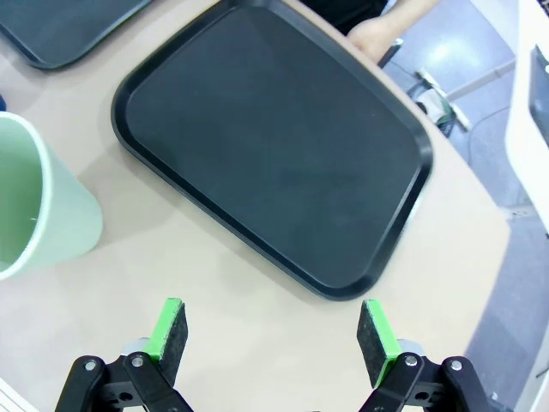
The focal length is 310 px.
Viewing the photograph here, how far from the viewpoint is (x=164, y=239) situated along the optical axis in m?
0.281

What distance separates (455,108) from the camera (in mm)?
1633

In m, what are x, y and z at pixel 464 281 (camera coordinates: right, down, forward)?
(0.282, 0.101, 0.396)

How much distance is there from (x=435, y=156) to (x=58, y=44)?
511 millimetres

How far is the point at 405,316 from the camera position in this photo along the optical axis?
0.356 metres

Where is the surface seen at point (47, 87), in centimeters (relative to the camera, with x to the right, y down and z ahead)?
(-25.0, -13.7, 25.4)

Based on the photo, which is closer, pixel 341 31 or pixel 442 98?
pixel 341 31

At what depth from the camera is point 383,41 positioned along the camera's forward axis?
1.327 ft

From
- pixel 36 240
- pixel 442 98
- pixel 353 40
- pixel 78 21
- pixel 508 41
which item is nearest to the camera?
pixel 36 240

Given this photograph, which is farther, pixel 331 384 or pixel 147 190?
pixel 331 384

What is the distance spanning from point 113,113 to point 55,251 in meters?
0.168

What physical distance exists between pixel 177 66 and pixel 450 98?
181.2cm

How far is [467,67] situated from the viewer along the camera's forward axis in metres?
1.788

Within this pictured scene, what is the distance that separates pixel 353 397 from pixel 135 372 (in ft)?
1.091

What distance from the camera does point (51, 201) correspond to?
4.71 inches

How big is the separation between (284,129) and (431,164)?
0.671ft

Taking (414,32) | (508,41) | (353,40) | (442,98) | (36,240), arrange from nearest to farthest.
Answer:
1. (36,240)
2. (353,40)
3. (442,98)
4. (414,32)
5. (508,41)

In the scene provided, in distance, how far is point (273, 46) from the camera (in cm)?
33.3

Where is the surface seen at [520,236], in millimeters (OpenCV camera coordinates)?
(1823, 172, 1798)

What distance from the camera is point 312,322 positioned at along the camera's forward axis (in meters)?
0.318

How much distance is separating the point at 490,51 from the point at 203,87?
9.338ft

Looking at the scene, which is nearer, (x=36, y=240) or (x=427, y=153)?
(x=36, y=240)

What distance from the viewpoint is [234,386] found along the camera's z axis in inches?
11.24
